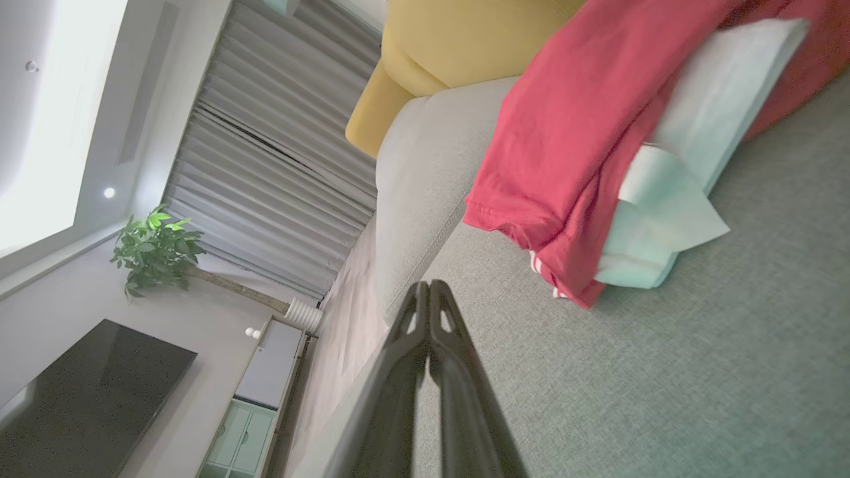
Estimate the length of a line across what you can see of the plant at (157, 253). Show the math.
Actual span ≈ 73.0 cm
Edge pixels: (125, 268), (201, 234)
Apparent span = √((201 - 125)² + (268 - 234)²) = 83 px
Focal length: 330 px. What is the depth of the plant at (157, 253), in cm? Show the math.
Depth = focal length × actual span / apparent span = 330 × 73.0 / 83 = 290.2 cm
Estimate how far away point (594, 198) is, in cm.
16.2
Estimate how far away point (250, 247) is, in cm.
382.7
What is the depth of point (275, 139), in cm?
337.5
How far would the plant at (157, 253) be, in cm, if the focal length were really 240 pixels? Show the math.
Depth = focal length × actual span / apparent span = 240 × 73.0 / 83 = 211.1 cm
